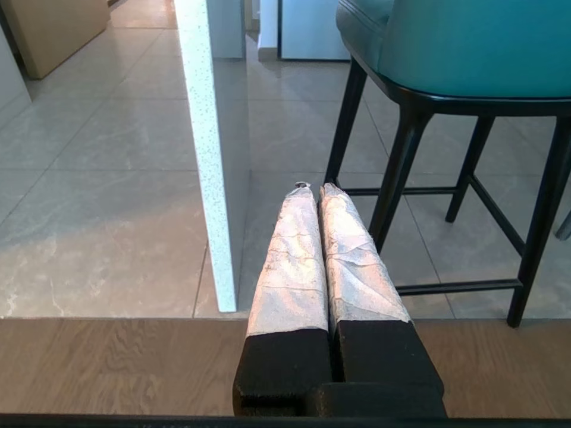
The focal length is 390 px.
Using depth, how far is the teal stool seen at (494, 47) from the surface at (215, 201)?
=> 0.47 meters.
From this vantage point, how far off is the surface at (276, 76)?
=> 2.03 meters.
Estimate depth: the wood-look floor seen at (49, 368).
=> 0.78 meters.
